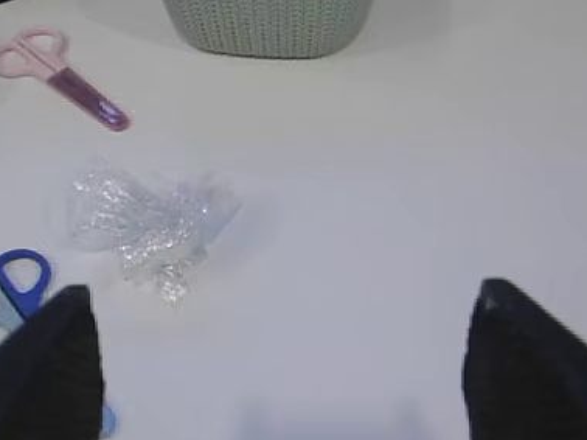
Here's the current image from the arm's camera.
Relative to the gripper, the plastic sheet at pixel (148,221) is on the left.
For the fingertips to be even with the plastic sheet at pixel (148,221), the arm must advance twenty-nine centimetres.
